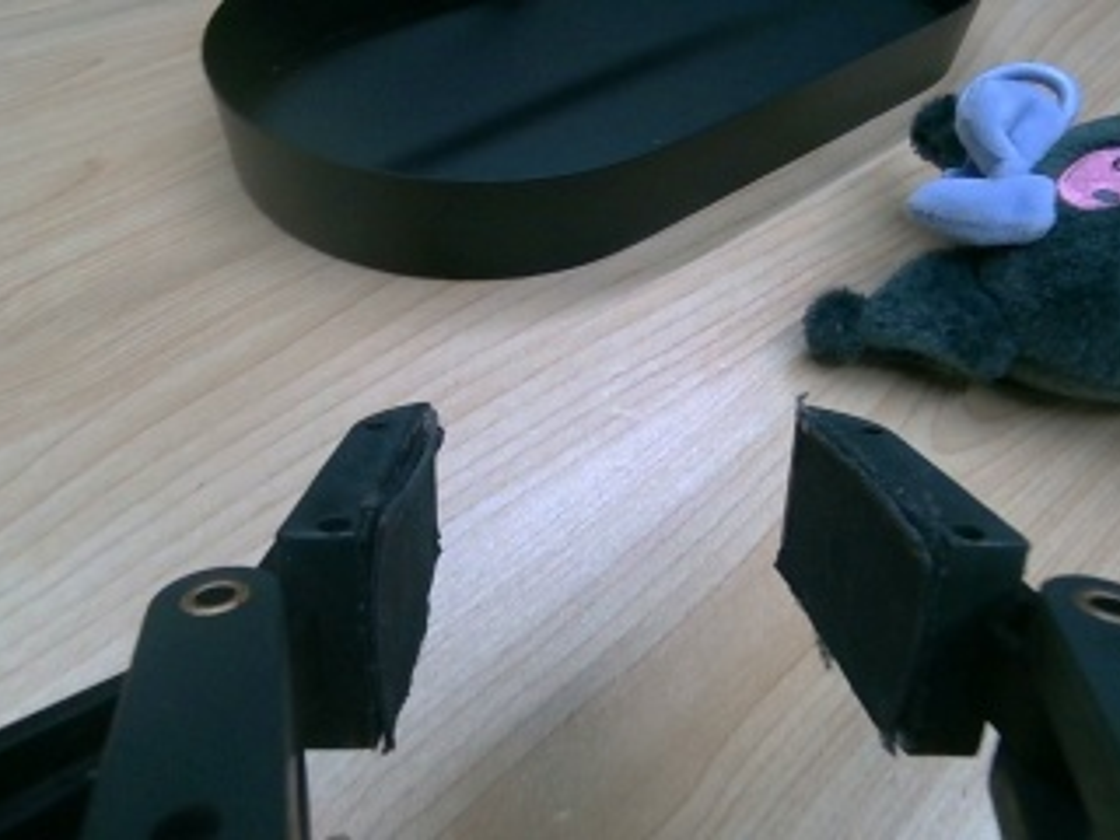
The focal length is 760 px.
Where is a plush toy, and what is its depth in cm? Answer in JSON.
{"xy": [1097, 292], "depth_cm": 15.4}
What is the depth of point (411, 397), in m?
0.18
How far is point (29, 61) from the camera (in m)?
0.26
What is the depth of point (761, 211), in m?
0.23
